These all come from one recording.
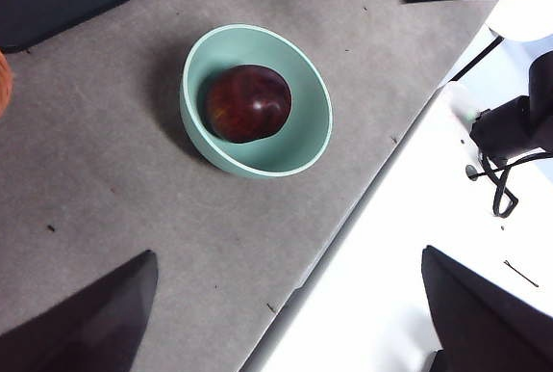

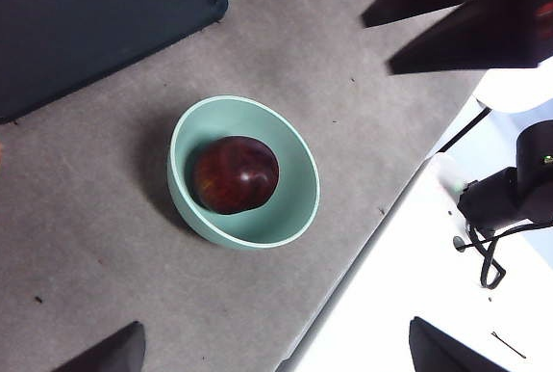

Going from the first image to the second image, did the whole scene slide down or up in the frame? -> down
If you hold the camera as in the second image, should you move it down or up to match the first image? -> down
